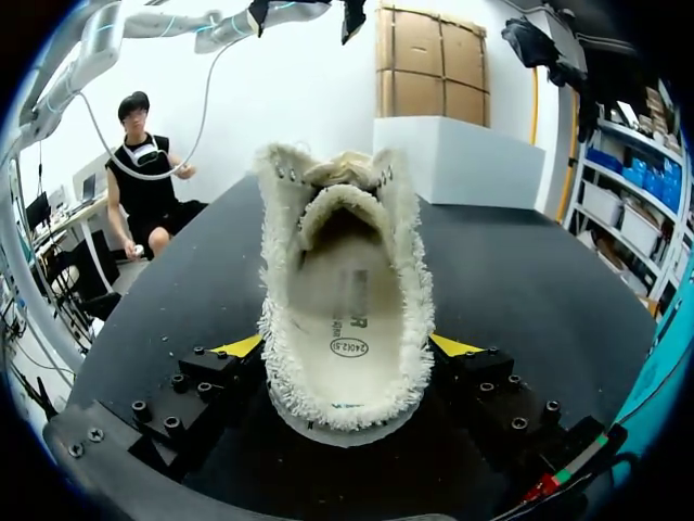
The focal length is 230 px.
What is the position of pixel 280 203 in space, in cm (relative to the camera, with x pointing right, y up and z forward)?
(-3.3, 2.7, 10.7)

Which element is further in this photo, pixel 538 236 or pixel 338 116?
pixel 338 116

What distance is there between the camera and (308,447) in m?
0.07

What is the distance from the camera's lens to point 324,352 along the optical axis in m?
0.10

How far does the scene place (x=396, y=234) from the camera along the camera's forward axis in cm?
10.5

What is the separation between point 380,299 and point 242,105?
5.217 feet

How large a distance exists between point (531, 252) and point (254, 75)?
1.64m

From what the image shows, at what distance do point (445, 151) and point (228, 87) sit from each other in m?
1.53

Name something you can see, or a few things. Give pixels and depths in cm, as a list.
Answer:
- insole (345, 314): 11.9 cm
- shoe (348, 250): 14.6 cm

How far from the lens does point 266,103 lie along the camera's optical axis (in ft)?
3.77

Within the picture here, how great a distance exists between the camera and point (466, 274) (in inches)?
7.34

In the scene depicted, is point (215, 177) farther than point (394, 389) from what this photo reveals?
Yes

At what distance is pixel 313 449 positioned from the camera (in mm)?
73

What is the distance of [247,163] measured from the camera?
135.2 centimetres

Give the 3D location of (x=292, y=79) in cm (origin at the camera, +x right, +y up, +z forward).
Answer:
(-35.3, 111.3, 108.5)

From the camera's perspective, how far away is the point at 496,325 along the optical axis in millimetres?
134

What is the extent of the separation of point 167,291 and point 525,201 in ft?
1.94
